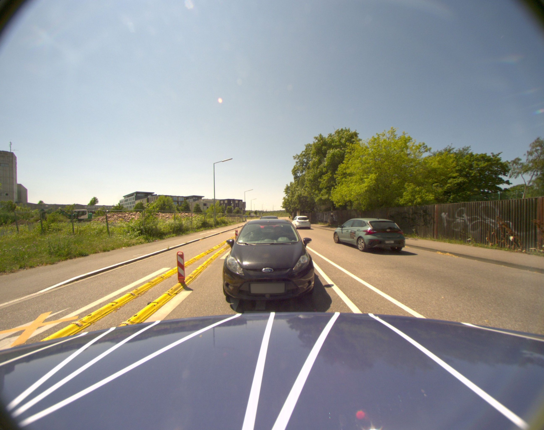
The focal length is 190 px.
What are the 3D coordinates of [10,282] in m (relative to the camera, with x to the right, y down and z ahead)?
(-6.89, 1.72, 5.01)

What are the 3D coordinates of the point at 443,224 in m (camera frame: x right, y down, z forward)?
(9.33, 0.40, 10.45)

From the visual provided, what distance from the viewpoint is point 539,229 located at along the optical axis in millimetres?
6868

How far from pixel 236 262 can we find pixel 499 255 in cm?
1010

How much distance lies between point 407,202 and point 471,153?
51355mm

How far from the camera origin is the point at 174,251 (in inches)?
376

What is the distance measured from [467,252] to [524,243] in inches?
67.7

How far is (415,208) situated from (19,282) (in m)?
17.7

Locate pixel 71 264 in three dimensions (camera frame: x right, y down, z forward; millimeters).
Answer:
(-7271, 1684, 6882)

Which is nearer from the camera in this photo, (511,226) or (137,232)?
(511,226)

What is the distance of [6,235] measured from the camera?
45.6 feet

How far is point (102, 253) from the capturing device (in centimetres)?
831

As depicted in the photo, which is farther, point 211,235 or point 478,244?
point 211,235

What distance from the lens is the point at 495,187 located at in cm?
4292

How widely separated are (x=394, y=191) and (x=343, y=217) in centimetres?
892

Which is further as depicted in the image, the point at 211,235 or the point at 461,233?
the point at 211,235

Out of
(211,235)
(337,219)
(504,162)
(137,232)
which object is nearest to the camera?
(137,232)

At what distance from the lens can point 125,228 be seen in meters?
13.7

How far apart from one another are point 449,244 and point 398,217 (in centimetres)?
426

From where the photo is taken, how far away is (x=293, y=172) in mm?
36097

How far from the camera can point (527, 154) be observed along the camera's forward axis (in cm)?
4791

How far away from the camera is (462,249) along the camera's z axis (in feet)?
28.6

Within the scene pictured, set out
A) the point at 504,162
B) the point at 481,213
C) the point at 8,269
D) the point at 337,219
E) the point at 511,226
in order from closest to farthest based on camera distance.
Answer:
the point at 8,269
the point at 511,226
the point at 481,213
the point at 337,219
the point at 504,162
